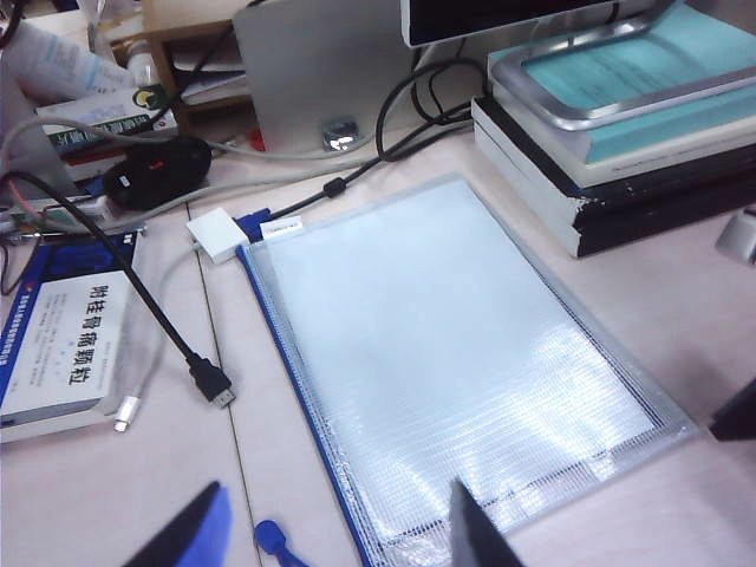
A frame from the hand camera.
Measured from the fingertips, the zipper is 32.0 cm away.
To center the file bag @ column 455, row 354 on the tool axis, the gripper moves 6.0 cm right and 17.5 cm down.
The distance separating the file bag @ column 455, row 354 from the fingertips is 33.6 cm.
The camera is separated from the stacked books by 45.7 cm.
